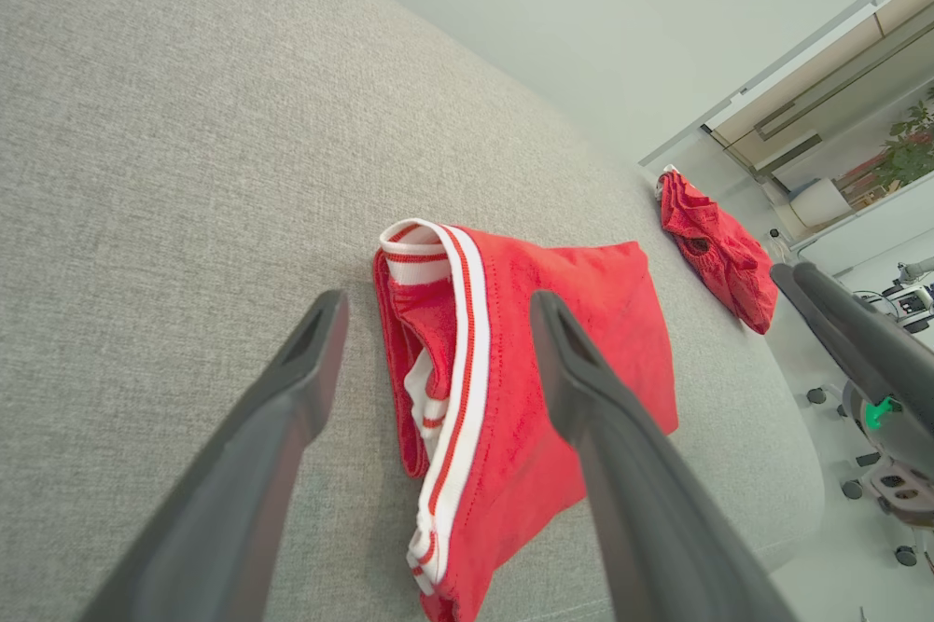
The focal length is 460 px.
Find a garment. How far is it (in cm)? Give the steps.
Position in the image: (719, 246)
Edge pixels: (661, 188), (774, 309)
Span in the image = sqrt((774 - 661)**2 + (309 - 188)**2) = 166 px
Actual span ~ 16.7 cm
Depth = focal length * actual span / span in the image = 460 * 16.7 / 166 = 46.3 cm
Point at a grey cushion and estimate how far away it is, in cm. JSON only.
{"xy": [139, 137], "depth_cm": 16.8}
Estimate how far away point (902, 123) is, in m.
2.91
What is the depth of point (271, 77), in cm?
22.1
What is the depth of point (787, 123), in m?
2.99
